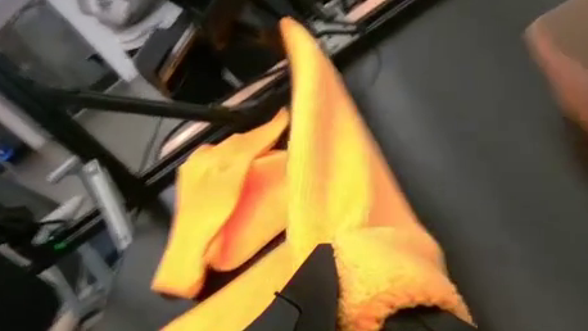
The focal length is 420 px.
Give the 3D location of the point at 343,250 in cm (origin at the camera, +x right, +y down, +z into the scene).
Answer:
(1.1, 2.0, 9.5)

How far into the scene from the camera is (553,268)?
234 millimetres

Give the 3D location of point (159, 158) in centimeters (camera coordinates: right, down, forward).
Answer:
(-24.7, -1.2, 76.6)

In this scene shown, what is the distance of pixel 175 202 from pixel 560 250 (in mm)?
503

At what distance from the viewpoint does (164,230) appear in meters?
0.57

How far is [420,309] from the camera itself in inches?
2.64

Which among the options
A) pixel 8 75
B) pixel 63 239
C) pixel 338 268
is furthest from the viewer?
pixel 63 239

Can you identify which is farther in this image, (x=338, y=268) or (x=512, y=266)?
(x=512, y=266)

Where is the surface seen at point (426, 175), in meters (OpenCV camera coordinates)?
(0.112, 0.008, 0.350)

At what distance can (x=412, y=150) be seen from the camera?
38.4 centimetres

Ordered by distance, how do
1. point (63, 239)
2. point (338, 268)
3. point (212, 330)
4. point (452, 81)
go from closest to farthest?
point (338, 268)
point (212, 330)
point (452, 81)
point (63, 239)

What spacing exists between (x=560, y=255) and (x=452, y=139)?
0.15 m

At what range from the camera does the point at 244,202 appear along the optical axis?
0.47 metres

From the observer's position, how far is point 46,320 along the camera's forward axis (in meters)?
2.50

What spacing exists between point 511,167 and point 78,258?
1624mm

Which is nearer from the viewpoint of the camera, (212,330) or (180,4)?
(180,4)

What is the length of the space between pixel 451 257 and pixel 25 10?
190.40 inches

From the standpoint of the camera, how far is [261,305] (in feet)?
1.15

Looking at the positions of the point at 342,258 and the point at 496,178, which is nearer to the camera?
the point at 342,258

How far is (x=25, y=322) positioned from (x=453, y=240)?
2835 millimetres

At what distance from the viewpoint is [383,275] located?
79 mm

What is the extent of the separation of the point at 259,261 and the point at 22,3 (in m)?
4.77

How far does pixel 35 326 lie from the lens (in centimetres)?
241.6
